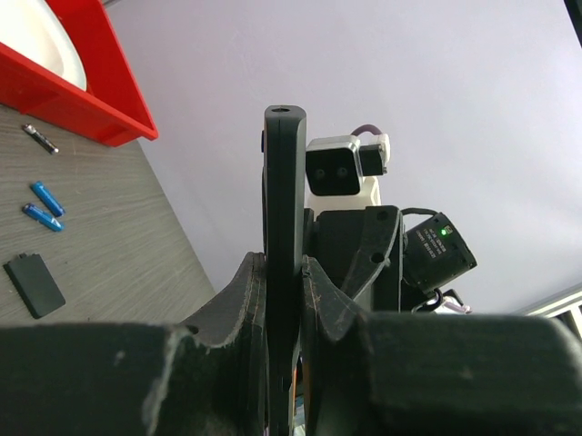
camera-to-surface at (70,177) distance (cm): 45.1
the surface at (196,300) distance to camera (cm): 65.4
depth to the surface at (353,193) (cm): 27.9
